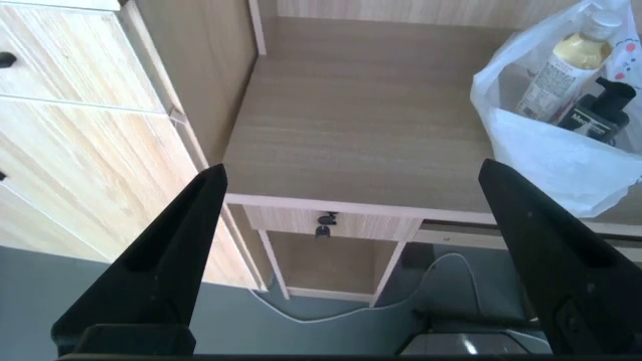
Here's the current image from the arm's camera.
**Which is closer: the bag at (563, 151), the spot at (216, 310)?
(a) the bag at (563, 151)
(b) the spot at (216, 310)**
a

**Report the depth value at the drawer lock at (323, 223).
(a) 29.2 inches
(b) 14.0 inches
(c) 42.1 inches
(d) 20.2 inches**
d

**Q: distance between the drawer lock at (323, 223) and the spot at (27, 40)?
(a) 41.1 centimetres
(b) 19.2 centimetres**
a

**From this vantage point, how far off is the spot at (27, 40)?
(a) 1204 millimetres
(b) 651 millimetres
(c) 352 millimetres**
c

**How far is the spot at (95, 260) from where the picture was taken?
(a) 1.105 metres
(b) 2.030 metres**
a

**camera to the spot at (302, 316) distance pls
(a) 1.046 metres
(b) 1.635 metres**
a

